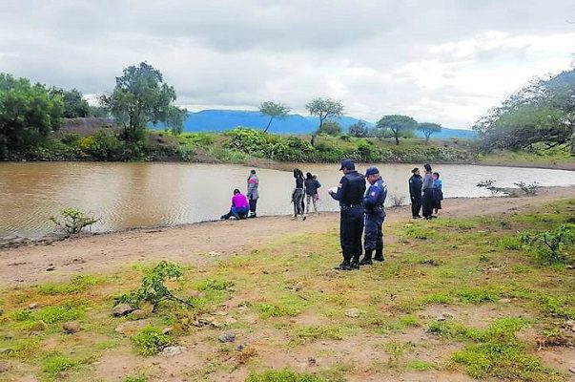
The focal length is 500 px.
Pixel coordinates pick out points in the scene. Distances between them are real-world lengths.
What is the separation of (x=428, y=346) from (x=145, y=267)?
5881 millimetres

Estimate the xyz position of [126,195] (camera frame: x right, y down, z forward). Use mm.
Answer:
(-8451, 225, 26266)

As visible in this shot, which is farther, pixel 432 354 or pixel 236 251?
pixel 236 251

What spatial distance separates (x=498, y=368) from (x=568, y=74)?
10850 millimetres

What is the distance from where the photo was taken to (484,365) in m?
4.84

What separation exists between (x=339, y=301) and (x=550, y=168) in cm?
6952

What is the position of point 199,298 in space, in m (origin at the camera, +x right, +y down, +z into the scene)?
(-1.27, 1.55, 7.24)

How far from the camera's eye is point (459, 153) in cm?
7688

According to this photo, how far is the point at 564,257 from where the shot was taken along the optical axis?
9.30 metres

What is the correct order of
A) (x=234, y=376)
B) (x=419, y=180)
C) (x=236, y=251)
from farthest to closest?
(x=419, y=180) > (x=236, y=251) > (x=234, y=376)

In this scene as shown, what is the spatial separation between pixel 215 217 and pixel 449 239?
434 inches

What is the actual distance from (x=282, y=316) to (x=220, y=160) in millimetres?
51634

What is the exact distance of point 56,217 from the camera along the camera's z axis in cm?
1881

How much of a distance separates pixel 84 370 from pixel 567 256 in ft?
27.9

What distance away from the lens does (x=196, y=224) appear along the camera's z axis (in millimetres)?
17656

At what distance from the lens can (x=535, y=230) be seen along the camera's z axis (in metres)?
13.0

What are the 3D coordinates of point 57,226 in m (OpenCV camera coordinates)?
(-7.81, 1.21, 17.02)

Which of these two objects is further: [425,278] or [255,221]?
[255,221]

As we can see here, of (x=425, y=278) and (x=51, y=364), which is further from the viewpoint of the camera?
(x=425, y=278)

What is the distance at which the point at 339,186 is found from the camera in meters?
8.82

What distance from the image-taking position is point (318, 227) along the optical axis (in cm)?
1552

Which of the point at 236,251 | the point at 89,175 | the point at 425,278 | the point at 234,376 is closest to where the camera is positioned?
the point at 234,376

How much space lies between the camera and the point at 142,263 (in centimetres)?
1011
